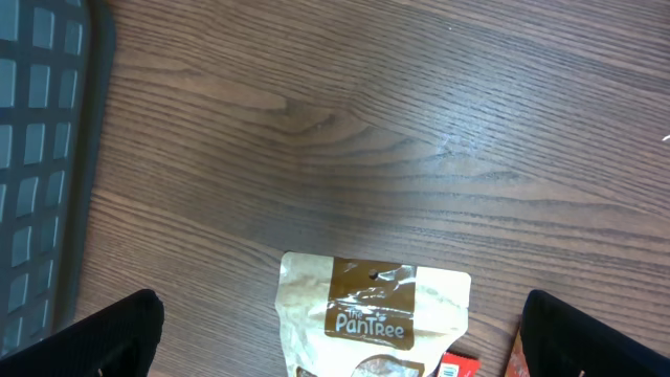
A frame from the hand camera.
gripper move toward the Pantree pouch: Right by 1.2 in / down by 5.4 in / forward by 5.1 in.
